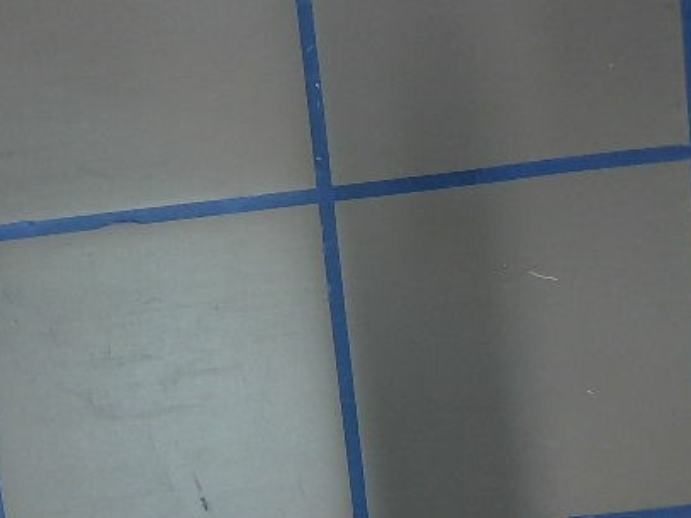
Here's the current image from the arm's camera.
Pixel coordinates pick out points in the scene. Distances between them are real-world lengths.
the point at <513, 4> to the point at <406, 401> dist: 26.4 cm
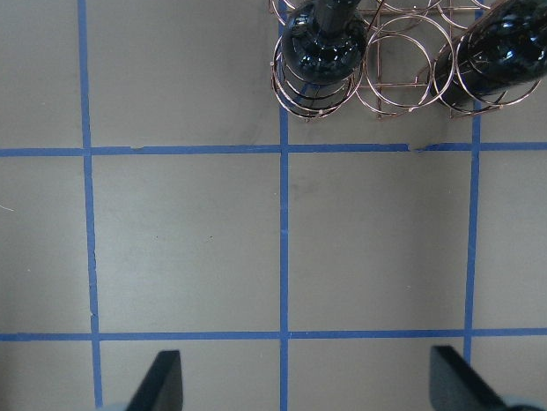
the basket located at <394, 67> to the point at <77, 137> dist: 40.0 cm
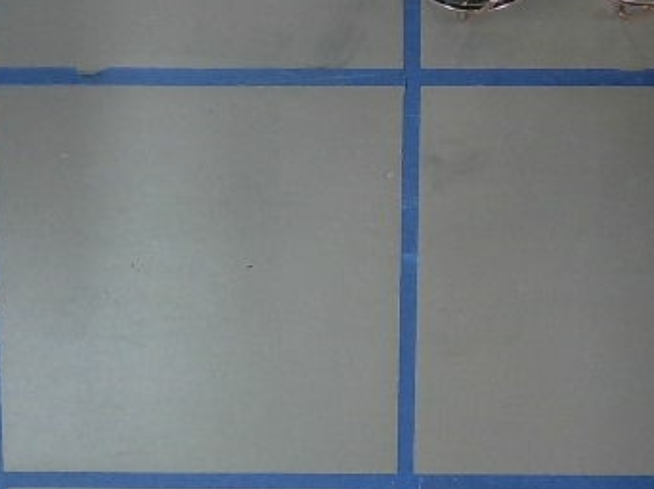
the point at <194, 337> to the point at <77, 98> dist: 15.4 cm
